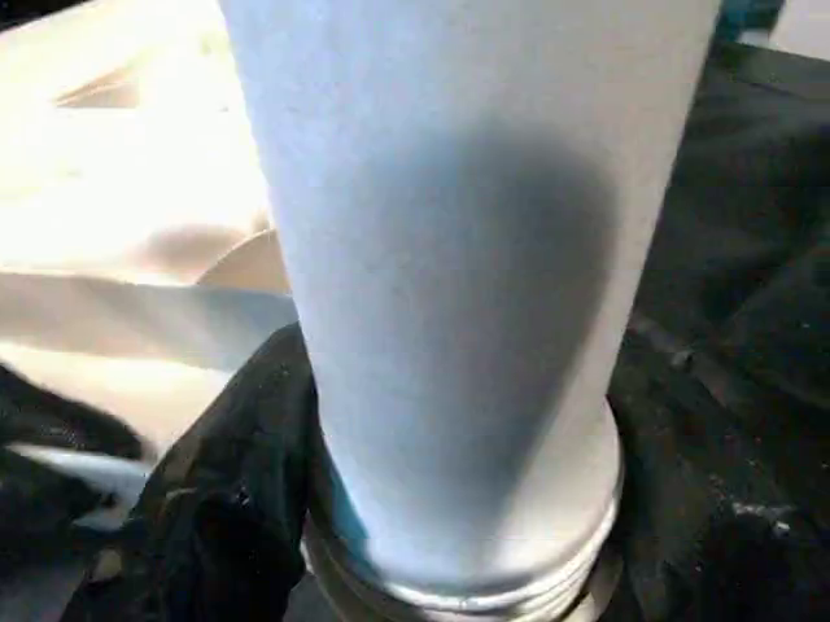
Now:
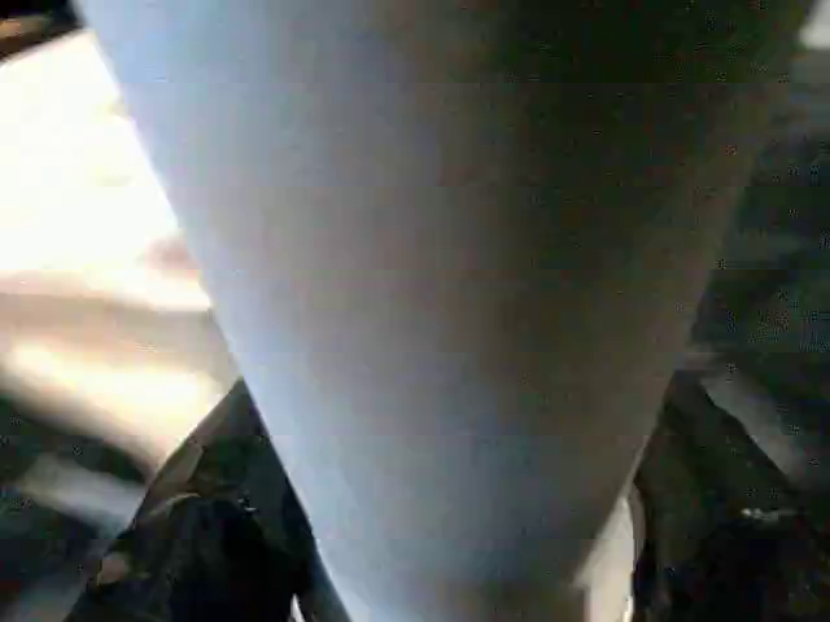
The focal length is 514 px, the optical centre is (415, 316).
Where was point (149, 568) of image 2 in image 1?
on the gripper
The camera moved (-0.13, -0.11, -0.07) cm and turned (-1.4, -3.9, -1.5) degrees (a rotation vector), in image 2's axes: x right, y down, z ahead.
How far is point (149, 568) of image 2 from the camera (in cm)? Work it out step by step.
Same point in image 1: it moves with the camera, so can't triangulate
Depth ≈ 5.6 cm
